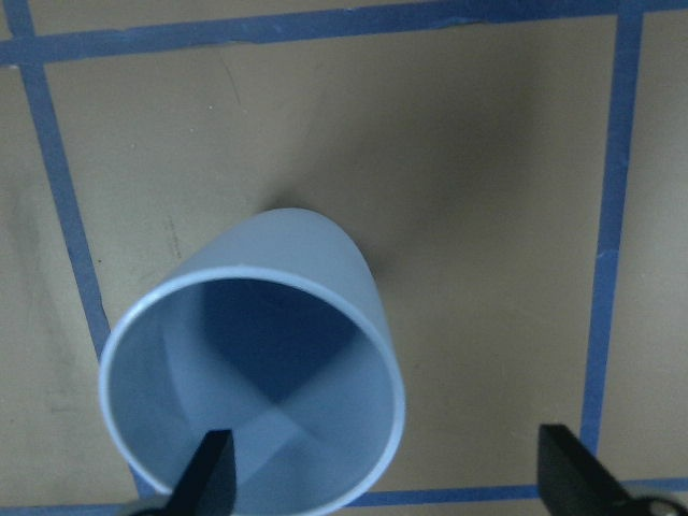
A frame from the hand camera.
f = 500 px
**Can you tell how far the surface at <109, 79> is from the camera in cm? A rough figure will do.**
About 20 cm.

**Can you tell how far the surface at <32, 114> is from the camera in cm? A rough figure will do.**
About 20 cm.

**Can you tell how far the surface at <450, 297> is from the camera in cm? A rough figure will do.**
About 23 cm.

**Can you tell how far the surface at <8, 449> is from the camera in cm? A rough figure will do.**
About 27 cm.

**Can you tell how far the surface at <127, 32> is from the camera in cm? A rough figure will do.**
About 19 cm.

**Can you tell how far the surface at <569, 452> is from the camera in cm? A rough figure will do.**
About 13 cm.

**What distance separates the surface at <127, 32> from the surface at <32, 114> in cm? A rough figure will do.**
About 5 cm, straight-line.

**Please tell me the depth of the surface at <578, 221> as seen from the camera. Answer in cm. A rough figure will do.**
I'd say 22 cm.

